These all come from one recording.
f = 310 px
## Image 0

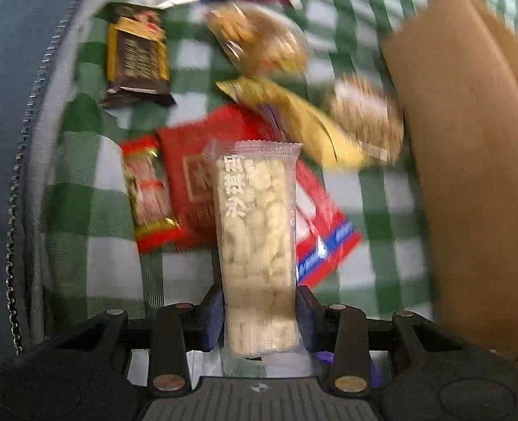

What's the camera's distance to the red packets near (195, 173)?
Approximately 19.0 cm.
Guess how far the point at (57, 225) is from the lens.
Approximately 14.0 cm.
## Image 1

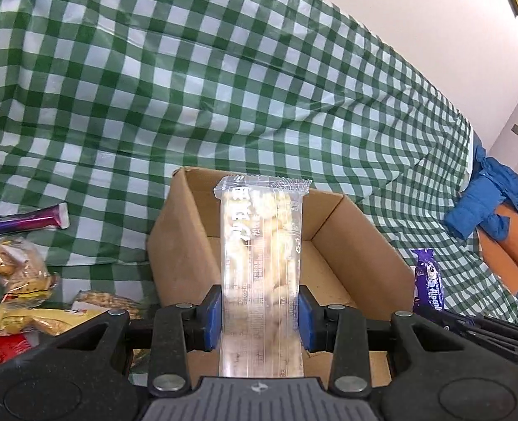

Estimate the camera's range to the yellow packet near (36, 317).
Approximately 20.4 cm.
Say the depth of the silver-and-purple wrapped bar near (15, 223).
Approximately 28.8 cm.
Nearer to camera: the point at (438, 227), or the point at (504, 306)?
The point at (504, 306).
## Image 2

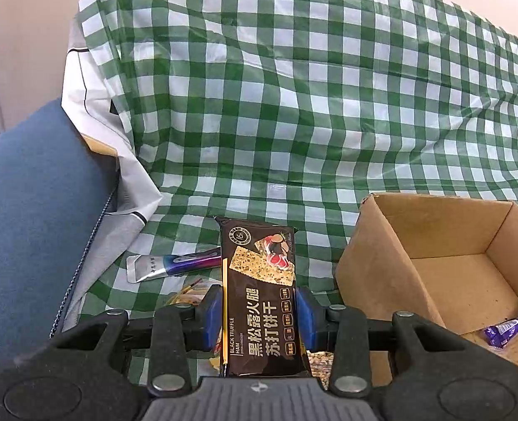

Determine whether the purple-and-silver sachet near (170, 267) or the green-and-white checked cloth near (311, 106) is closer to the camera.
The purple-and-silver sachet.
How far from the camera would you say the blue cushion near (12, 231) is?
Approximately 20.7 cm.
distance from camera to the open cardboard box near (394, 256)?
Approximately 25.6 cm.
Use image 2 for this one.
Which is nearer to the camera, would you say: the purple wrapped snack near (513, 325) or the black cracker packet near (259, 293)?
The black cracker packet.
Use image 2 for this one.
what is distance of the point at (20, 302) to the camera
Approximately 19.8 cm.
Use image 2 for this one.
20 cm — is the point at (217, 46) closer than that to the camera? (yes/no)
No.
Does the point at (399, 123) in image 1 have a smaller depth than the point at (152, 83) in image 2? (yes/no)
No.
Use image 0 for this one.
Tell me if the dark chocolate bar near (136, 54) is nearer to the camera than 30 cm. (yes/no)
Yes.
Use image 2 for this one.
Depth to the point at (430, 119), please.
Approximately 53.4 cm.
